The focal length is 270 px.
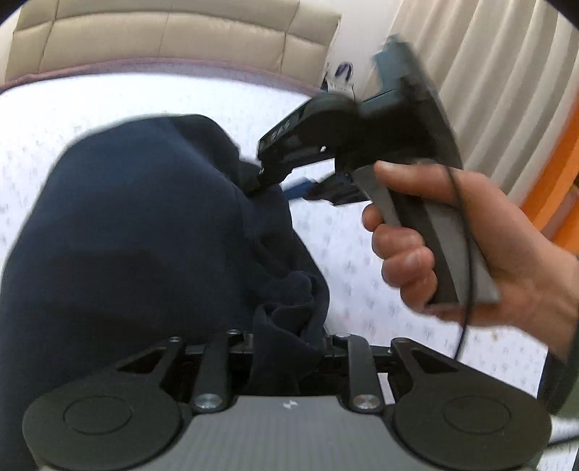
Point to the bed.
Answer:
[362, 261]

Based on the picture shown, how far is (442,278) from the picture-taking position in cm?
12.9

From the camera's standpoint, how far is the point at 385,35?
4.502ft

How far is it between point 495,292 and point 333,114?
0.427 feet

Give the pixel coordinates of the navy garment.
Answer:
[144, 232]

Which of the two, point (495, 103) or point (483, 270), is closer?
point (483, 270)

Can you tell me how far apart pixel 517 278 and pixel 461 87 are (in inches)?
57.71

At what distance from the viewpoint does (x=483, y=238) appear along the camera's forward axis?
11.6 cm

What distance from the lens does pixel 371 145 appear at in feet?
0.472

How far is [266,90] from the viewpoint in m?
1.139

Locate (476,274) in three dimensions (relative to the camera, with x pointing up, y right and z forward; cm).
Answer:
(-1.0, 9.7, 11.8)

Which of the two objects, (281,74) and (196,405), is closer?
(196,405)

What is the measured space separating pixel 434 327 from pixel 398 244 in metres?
0.205

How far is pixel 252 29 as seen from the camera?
3.421 ft

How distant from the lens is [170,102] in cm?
61.7

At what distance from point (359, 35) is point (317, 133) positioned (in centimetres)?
197.0

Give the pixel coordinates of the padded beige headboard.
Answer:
[173, 32]

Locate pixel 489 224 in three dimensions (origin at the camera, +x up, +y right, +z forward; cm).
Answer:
(1.6, 10.1, 11.0)

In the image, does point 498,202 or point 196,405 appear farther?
point 498,202

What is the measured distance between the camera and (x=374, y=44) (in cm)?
143.7
